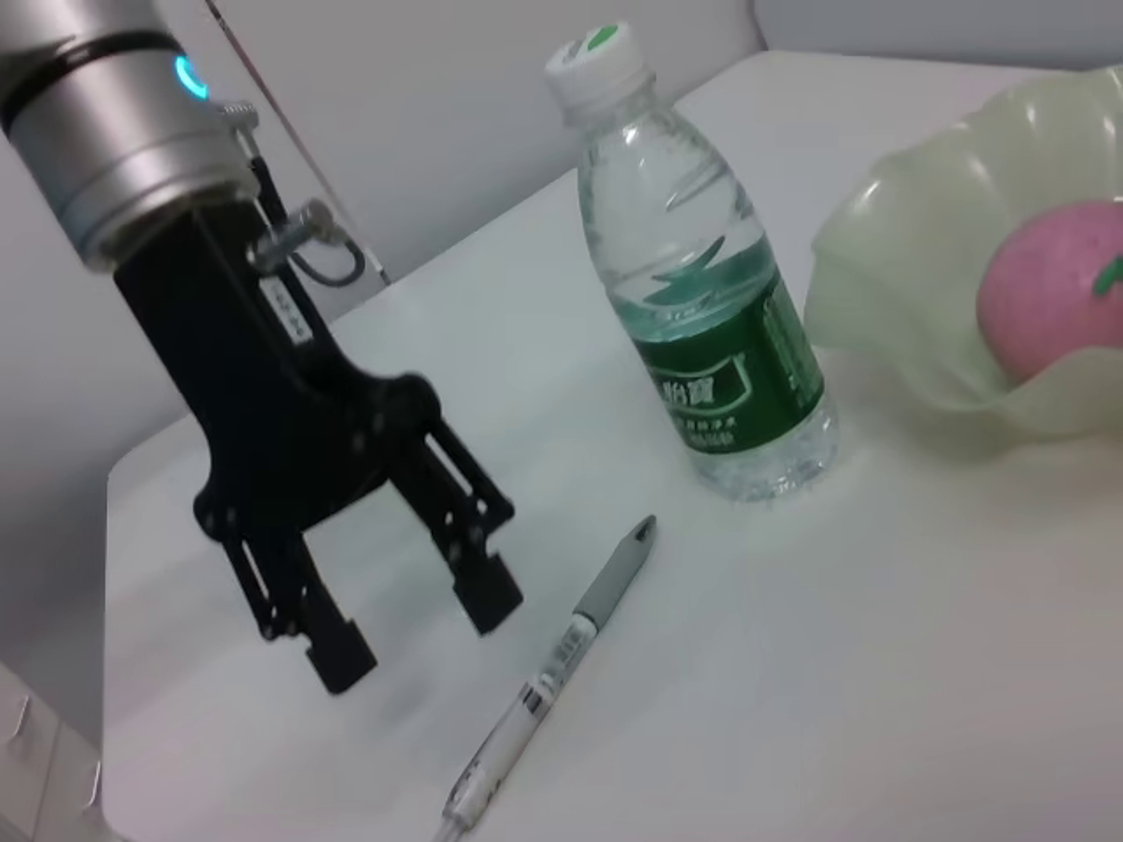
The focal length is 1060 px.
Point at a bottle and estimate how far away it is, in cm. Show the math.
Position in the image: (679, 253)
Opposite edges: (581, 40), (791, 488)
Apparent size = sqrt((791 - 581)^2 + (488 - 40)^2) = 495 px
Physical size ≈ 18.0 cm
Distance = focal length * physical size / apparent size = 1060 * 18.0 / 495 = 38.5 cm
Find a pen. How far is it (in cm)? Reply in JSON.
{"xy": [478, 784], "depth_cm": 35.0}
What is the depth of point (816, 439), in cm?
40.1
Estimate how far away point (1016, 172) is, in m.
0.453
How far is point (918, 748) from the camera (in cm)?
29.8
